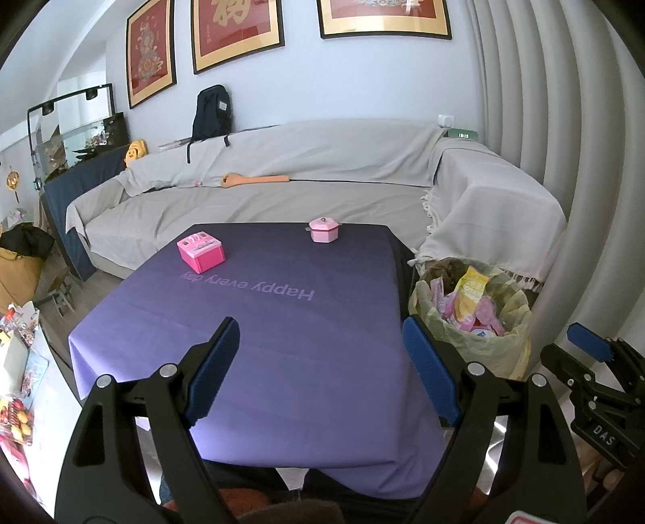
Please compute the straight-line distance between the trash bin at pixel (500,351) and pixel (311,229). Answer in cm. 44.2 cm
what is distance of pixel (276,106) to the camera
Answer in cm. 124.7 cm
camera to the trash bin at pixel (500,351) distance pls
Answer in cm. 26.1 cm
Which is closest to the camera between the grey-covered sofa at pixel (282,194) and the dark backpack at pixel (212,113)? the grey-covered sofa
